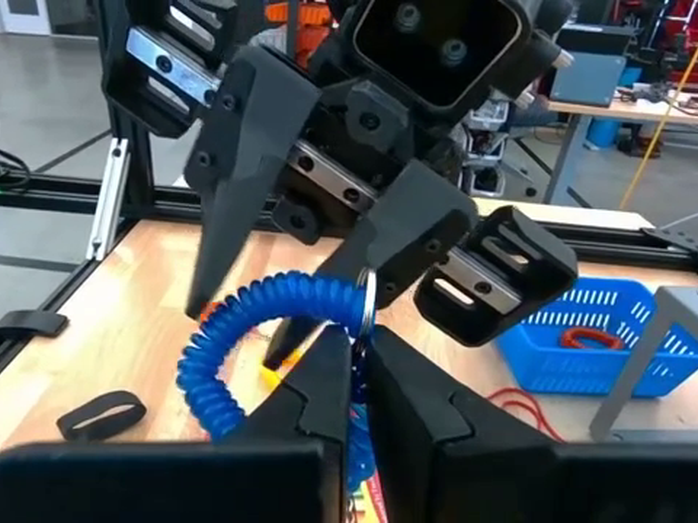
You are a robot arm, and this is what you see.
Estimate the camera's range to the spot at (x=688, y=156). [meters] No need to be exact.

Roughly 4.0 m

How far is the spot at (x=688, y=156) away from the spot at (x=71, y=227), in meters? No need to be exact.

Roughly 4.5 m

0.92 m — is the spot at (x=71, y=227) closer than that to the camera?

No

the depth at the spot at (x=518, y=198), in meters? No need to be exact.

Roughly 2.9 m

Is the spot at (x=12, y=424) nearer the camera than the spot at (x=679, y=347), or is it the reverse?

The spot at (x=12, y=424)

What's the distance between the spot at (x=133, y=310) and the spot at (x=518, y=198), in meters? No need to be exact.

Roughly 2.8 m

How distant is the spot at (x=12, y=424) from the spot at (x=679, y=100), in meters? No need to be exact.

Roughly 2.6 m

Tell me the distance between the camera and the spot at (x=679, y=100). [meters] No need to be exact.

Roughly 2.1 m

